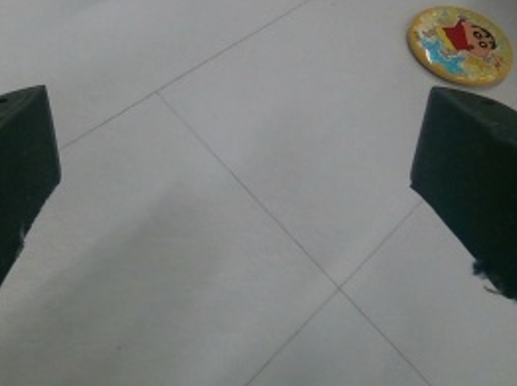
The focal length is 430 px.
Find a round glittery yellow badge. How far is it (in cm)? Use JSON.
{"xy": [460, 46], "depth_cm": 18.0}
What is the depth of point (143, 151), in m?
0.149
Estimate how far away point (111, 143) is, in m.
0.149
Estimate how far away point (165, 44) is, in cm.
17.4
